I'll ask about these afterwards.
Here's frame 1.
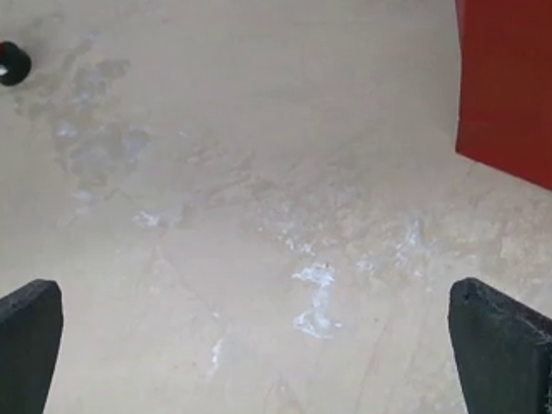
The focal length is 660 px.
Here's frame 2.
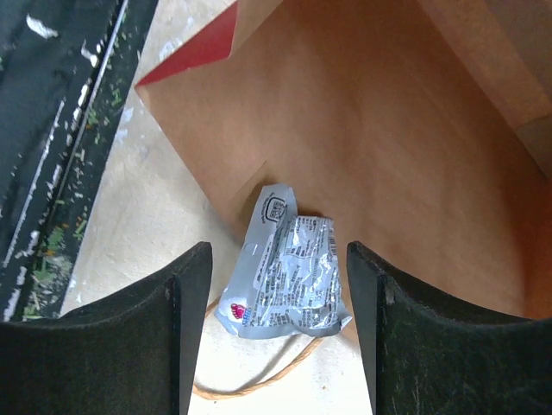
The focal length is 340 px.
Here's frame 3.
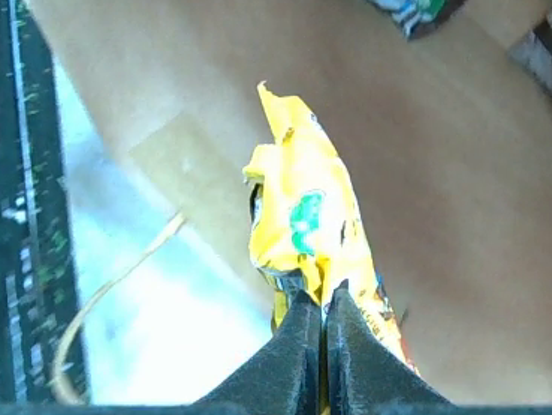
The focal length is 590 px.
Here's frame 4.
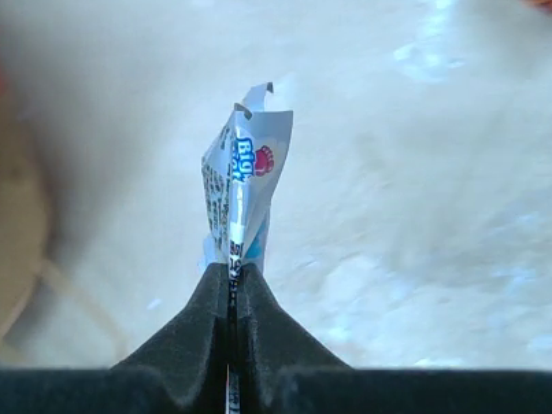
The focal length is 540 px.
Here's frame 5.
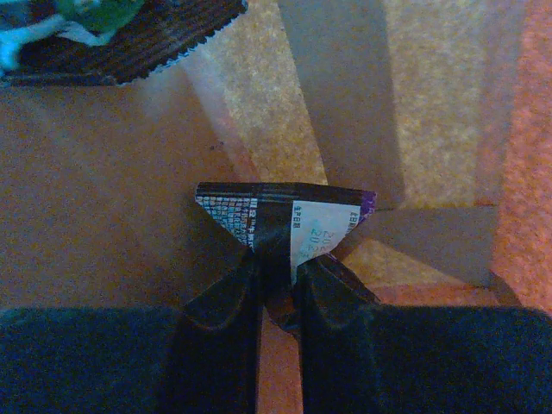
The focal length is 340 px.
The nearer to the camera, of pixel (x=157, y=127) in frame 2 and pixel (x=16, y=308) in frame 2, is pixel (x=16, y=308) in frame 2.
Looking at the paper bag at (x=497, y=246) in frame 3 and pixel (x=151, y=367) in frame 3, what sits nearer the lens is pixel (x=151, y=367) in frame 3.
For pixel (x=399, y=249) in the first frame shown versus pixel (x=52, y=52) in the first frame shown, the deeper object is pixel (x=52, y=52) in the first frame shown.
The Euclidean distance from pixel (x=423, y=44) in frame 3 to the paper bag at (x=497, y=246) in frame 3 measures 14.4 cm.
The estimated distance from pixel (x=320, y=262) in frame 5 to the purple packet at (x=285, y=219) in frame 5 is 1.9 cm.
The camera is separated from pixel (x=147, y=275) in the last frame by 11.0 cm.
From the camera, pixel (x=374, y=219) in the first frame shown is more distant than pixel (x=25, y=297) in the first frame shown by 39.7 cm.
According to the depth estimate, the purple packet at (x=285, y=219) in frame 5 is 11.2 cm from the camera.
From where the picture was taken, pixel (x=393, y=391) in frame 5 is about 3.0 cm away.
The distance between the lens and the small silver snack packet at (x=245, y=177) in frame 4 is 12.3 cm.
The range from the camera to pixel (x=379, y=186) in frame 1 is 53.5 cm.
